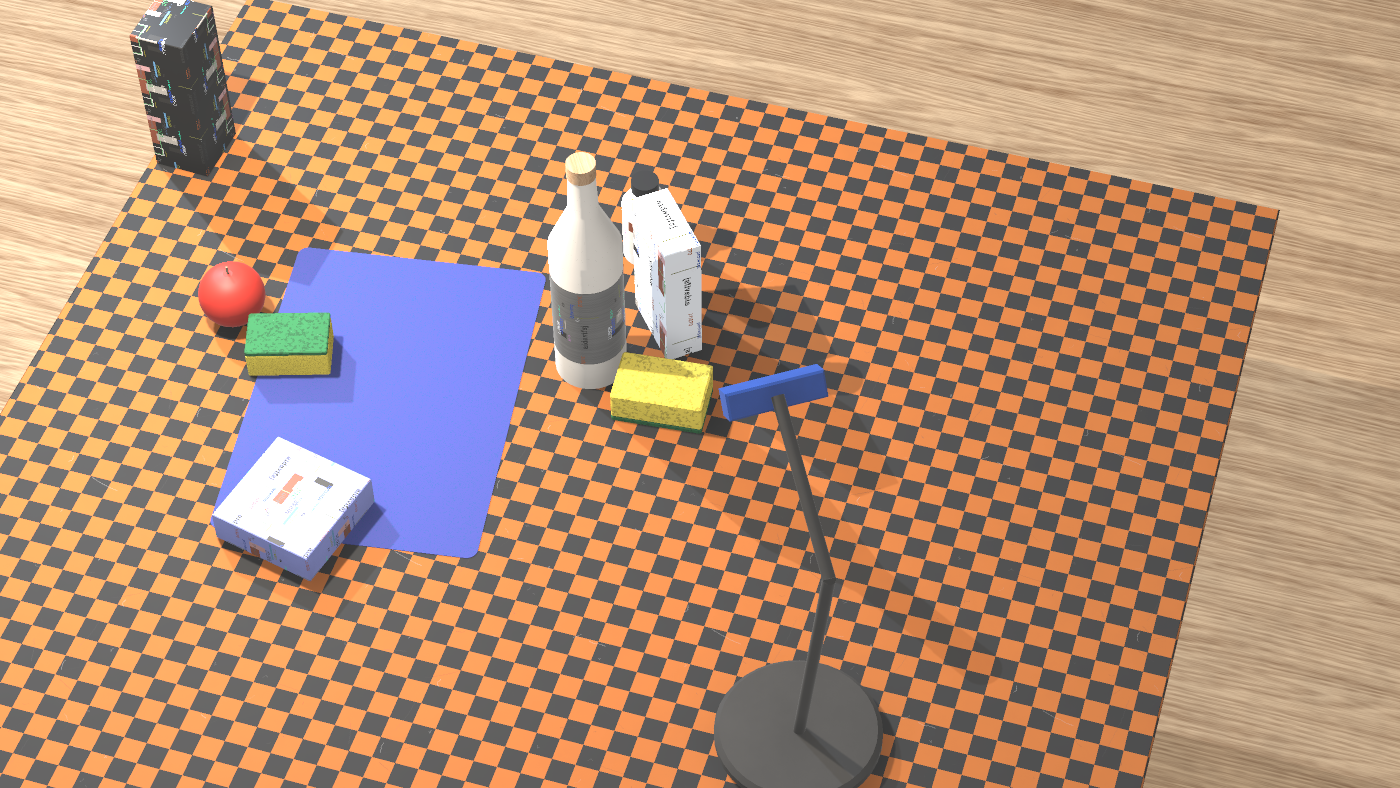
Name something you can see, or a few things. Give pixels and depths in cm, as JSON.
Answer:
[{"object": "box", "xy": [293, 508], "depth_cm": 285.4}]

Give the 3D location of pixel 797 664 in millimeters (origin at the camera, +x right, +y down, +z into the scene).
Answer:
(94, 262, 2754)

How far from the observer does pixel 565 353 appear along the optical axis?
9.749 ft

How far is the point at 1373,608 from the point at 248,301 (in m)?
1.62

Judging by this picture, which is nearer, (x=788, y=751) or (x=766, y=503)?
(x=788, y=751)

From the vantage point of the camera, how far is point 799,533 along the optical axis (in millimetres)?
2878

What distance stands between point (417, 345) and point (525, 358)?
0.12 m

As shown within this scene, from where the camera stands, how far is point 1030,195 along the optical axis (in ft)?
10.43

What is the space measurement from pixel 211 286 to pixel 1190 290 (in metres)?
1.05

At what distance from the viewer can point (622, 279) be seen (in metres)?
2.91

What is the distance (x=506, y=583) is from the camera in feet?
9.32

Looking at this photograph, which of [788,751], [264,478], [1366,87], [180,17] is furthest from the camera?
[1366,87]

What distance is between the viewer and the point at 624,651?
2.79m

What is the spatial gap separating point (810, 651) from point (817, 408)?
1.602 ft

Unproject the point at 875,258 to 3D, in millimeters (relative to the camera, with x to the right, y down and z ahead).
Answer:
(193, -149, 3119)

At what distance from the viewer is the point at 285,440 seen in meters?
2.91

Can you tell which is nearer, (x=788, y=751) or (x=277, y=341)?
(x=788, y=751)

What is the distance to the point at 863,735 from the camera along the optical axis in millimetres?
2701
